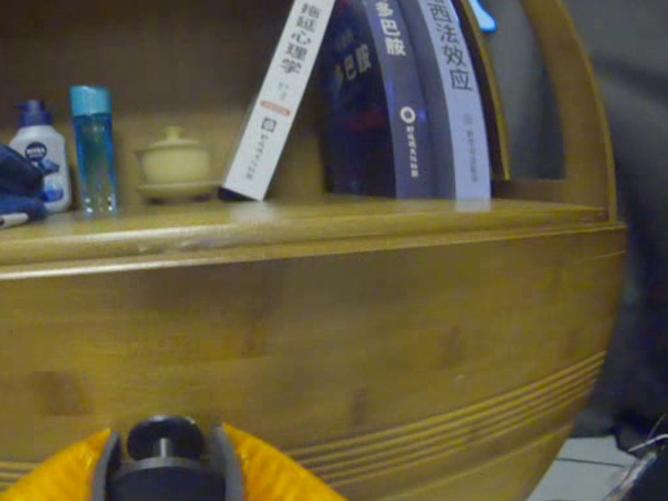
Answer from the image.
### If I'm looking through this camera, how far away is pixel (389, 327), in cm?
15.4 centimetres

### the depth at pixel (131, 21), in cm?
41.0 centimetres

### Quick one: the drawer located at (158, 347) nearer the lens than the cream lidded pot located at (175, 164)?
yes

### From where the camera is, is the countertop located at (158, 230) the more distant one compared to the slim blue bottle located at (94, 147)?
no

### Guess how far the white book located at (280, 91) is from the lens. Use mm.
324 millimetres

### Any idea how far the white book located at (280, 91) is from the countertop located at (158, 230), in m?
0.237 metres

